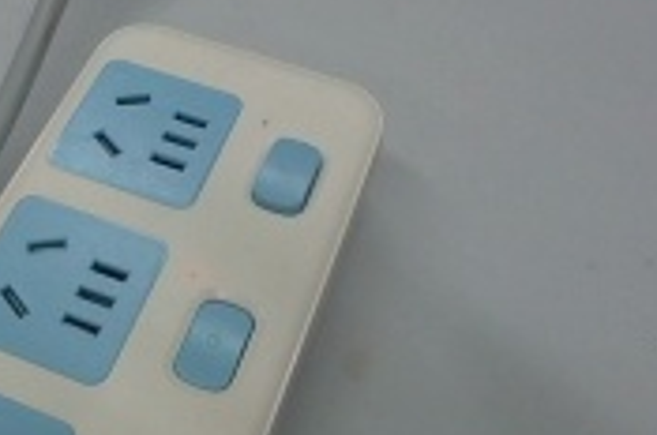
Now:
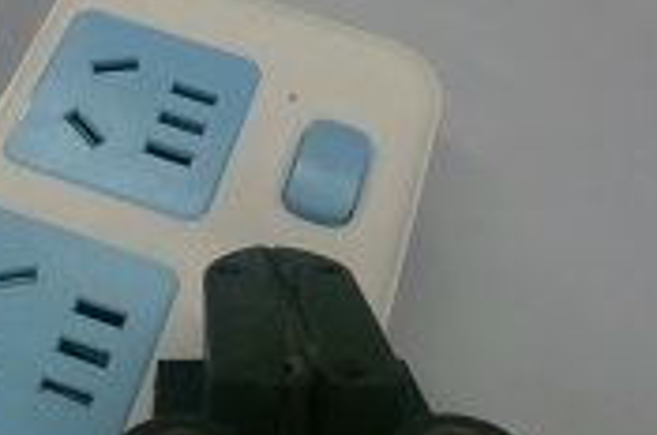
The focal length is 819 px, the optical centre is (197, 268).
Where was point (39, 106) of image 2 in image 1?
[75, 128]
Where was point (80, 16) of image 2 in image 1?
[110, 64]
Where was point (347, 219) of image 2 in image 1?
[299, 209]
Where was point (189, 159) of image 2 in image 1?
[183, 165]
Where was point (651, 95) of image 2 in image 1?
[585, 130]
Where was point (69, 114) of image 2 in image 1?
[97, 133]
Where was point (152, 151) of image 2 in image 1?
[156, 160]
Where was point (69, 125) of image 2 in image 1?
[96, 141]
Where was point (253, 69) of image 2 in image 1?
[237, 102]
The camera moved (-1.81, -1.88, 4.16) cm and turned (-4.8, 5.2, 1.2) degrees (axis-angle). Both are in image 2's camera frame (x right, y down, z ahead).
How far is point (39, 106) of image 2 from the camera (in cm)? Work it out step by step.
In image 1: (75, 128)
Lens distortion: small
With the camera's turn undone = (75, 128) rotated by (4.8, -5.2, -1.2) degrees = (-9, 56)
Shift in y = 56 − 106 = -50 px
Pixels from centre = 56 − 268 = -212 px
Depth = (focal length × move down − pixels from centre × move ahead) ÷ shift = (819 × (-1.88) − (-212) × 4.16) ÷ (-50) = (-1539.72 − (-881.92)) ÷ (-50) = -657.8 ÷ (-50) = 13.2 cm
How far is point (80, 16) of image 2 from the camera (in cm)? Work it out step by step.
In image 1: (110, 64)
Lens distortion: small
With the camera's turn undone = (110, 64) rotated by (4.8, -5.2, -1.2) degrees = (25, -11)
Shift in x = 25 − 80 = -55 px
Pixels from centre = 25 − 197 = -172 px
Depth = (focal length × move right − pixels from centre × move ahead) ÷ shift = (819 × (-1.81) − (-172) × 4.16) ÷ (-55) = (-1482.39 − (-715.52)) ÷ (-55) = -766.87 ÷ (-55) = 13.9 cm
